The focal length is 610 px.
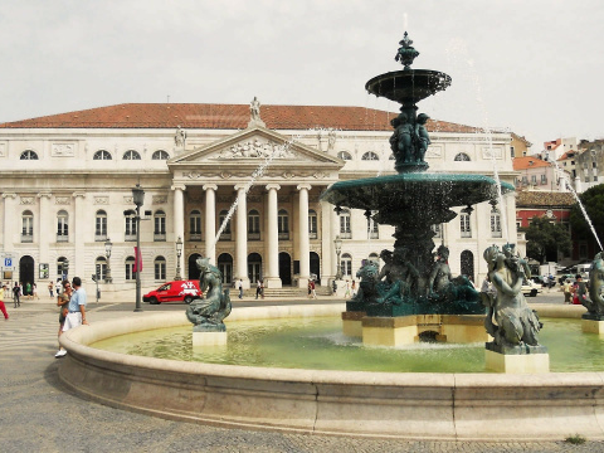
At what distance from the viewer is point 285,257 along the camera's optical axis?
172ft

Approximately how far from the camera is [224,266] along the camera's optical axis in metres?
52.2

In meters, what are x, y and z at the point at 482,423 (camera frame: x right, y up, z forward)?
(1.62, -1.77, 5.51)

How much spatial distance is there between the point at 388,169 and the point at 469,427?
4759 cm

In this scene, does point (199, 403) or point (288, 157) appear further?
point (288, 157)

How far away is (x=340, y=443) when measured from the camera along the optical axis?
5.46 m

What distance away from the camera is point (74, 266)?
4944 centimetres

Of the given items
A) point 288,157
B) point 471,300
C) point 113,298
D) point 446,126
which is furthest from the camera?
point 446,126

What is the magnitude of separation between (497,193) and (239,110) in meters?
48.0

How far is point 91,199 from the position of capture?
5030 cm

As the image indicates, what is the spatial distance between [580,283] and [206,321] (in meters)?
7.44

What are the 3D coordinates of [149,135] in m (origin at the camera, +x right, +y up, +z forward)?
(-13.13, 7.83, 51.42)

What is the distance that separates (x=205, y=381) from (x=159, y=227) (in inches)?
1810

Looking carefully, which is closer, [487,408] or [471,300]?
[487,408]

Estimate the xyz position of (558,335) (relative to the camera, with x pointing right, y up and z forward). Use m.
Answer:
(4.71, -2.00, 11.39)

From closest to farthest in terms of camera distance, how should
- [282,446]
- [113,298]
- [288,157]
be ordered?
1. [282,446]
2. [113,298]
3. [288,157]

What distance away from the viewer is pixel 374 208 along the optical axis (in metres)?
12.3

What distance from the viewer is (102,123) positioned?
51.9m

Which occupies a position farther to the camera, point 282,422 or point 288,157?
point 288,157

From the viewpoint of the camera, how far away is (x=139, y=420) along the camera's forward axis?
20.7 ft

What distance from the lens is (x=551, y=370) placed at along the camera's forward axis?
7.53 meters

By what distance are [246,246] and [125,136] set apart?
1446 centimetres

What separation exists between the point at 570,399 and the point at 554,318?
9.94 metres
